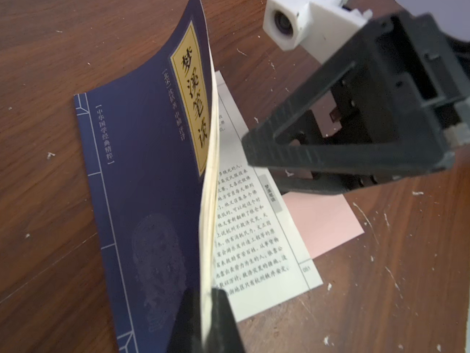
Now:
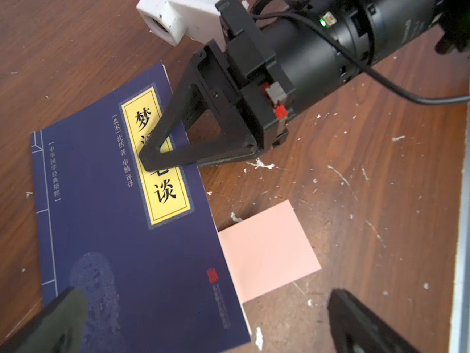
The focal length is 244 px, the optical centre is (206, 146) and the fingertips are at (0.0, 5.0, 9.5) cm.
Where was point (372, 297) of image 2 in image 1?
[387, 348]
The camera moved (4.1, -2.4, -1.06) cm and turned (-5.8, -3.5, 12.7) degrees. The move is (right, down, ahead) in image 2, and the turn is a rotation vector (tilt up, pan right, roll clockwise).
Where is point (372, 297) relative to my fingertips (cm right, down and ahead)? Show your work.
Match in image 1: (387, 348)
Lens distortion: small
With the camera's turn undone = (387, 348) rotated by (5.8, 3.5, -12.7) degrees = (435, 275)
Parallax in x = 435 - 372 = 63 px
Pixels from centre = 435 - 206 = 229 px
Depth = (focal length × move right - pixels from centre × move ahead) / parallax = (244 × 4.1 - 229 × (-1.06)) / 63 = (1000.4 - (-242.74)) / 63 = 1243.14 / 63 = 19.7 cm
Right of the camera ≈ 13.5 cm
Down from the camera ≈ 11.4 cm
Offset = (right, down, depth) - fingertips = (13.5, 11.4, 19.7) - (0.0, 5.0, 9.5) = (13.5, 6.4, 10.2) cm
Would the fingertips close on that exact spot? no
